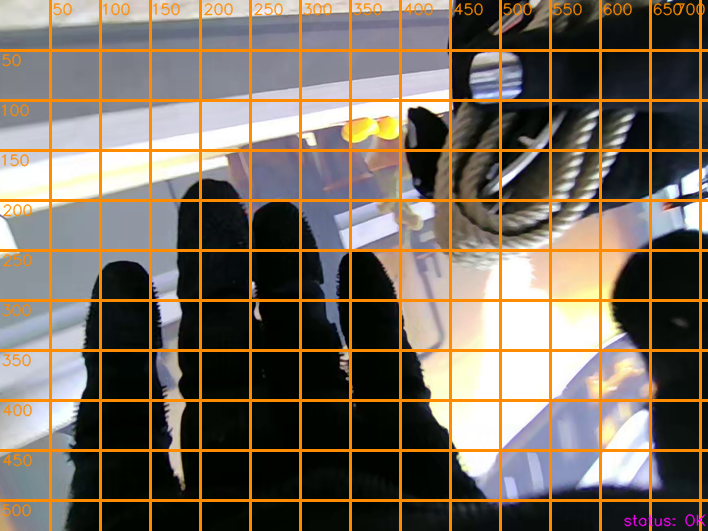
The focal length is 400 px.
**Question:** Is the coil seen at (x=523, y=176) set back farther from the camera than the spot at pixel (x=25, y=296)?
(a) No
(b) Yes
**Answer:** (a) No

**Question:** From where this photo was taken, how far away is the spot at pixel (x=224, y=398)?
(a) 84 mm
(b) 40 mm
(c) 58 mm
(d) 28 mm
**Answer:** (a) 84 mm

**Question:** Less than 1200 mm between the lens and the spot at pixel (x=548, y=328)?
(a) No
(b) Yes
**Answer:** (b) Yes

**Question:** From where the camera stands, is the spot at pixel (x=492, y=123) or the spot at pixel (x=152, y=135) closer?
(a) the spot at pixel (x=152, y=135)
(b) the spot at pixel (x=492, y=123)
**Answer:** (b) the spot at pixel (x=492, y=123)

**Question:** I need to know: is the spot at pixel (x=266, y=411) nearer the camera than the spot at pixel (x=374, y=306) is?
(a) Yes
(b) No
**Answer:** (a) Yes

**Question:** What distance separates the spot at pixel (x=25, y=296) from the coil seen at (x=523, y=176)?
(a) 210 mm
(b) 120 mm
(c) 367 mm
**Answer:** (c) 367 mm

